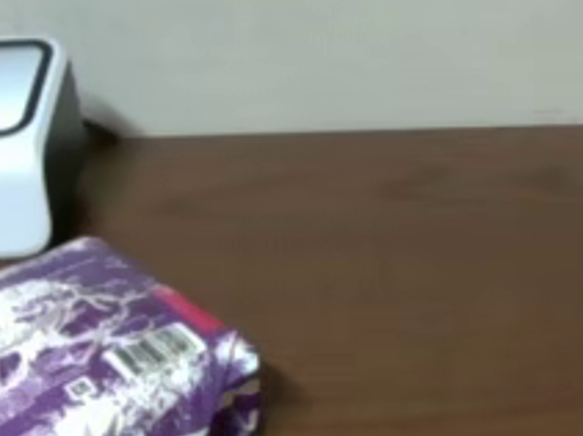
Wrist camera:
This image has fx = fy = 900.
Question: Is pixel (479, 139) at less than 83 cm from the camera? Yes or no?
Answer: Yes

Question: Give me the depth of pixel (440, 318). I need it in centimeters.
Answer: ~41.0 cm

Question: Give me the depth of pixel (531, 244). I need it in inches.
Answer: ~18.2 in

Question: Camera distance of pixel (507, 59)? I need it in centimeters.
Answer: ~58.1 cm

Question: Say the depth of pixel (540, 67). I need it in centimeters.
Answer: ~58.1 cm

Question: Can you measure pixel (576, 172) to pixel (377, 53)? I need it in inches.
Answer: ~6.0 in

